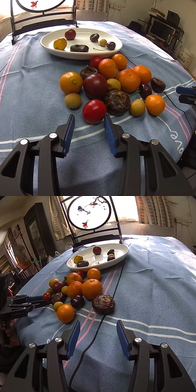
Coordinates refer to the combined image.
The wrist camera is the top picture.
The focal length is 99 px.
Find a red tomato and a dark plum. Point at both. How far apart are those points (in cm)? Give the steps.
Red tomato: at (94, 111), depth ≈ 12.0 cm
Dark plum: at (95, 85), depth ≈ 14.2 cm
Offset across the image ≈ 3.3 cm
Depth offset = 14.2 - 12.0 = 2.2 cm
Total distance = sqrt(offset across the image^2 + depth offset^2) = sqrt(3.3^2 + 2.2^2) = 4.0 cm
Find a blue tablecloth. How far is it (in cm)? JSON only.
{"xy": [9, 92], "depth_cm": 15.1}
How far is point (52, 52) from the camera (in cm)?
20.9
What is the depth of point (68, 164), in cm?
8.9
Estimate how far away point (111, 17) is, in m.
1.069
